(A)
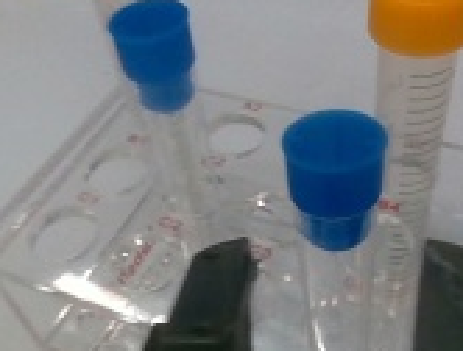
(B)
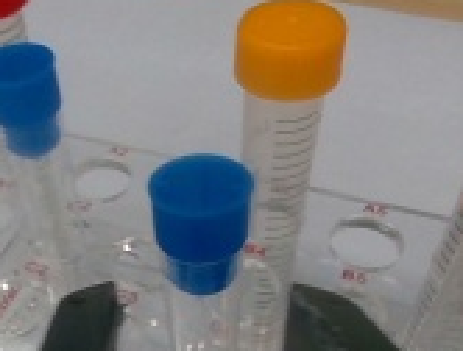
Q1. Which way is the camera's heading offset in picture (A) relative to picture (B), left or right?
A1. left

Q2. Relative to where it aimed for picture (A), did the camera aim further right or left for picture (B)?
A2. right

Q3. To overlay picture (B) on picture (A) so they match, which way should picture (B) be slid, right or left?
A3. right

